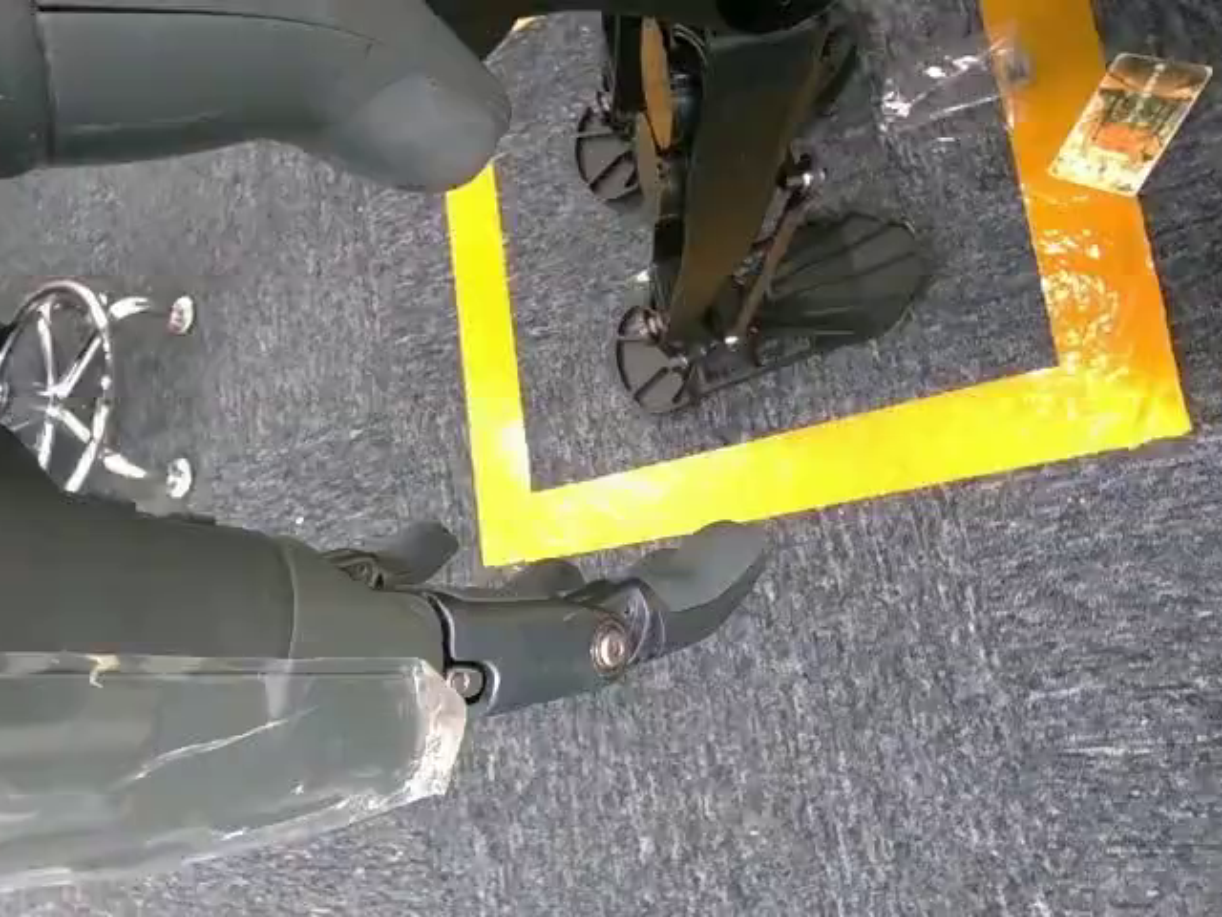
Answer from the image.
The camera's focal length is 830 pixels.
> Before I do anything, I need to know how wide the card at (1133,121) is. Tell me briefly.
The card at (1133,121) is approximately 54 millimeters in width.
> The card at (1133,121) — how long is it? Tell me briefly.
Measured along its longest side, the card at (1133,121) is about 86 millimeters.
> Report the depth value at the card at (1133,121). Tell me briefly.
The distance between the lens and the card at (1133,121) is 513 millimeters.
